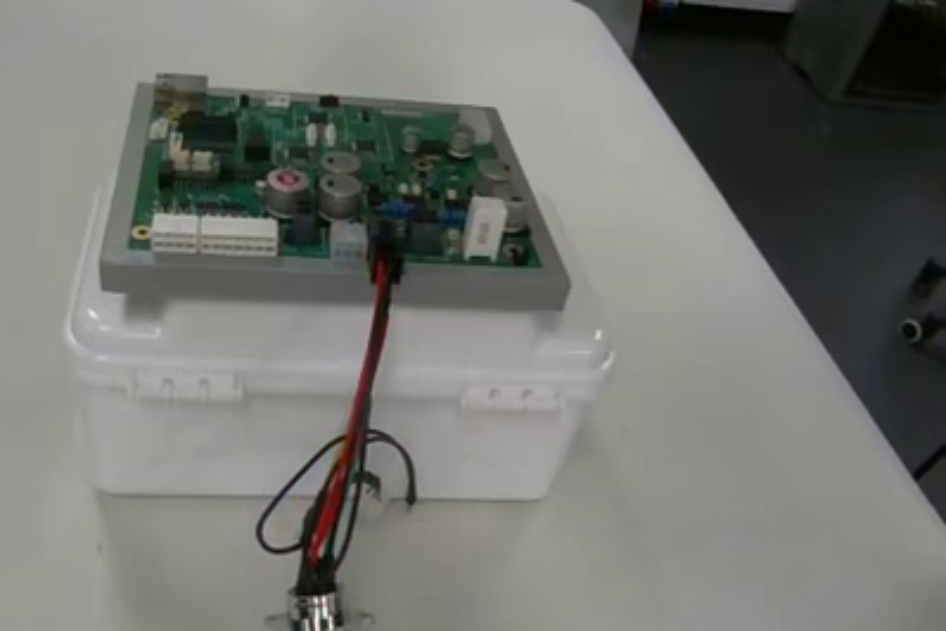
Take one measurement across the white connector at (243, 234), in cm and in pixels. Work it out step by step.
Actual size ≈ 3.1 cm
Edges: (200, 234), (278, 234)
Size in pixels = 278 − 200 = 78 px
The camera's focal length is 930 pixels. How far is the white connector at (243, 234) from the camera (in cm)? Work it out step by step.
Distance = focal length × actual size ÷ size in pixels = 930 × 3.1 ÷ 78 = 37.0 cm
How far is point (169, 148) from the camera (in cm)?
43.9
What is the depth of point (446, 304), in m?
0.389
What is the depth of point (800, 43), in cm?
280.3
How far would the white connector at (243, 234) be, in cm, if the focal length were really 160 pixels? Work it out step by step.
Distance = focal length × actual size ÷ size in pixels = 160 × 3.1 ÷ 78 = 6.4 cm
